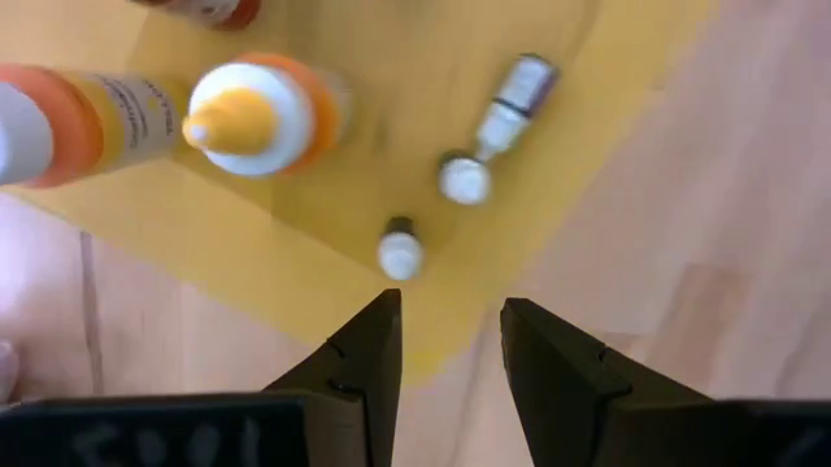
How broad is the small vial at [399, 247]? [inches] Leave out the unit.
0.7
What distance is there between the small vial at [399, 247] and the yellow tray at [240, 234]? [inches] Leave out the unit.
3.5
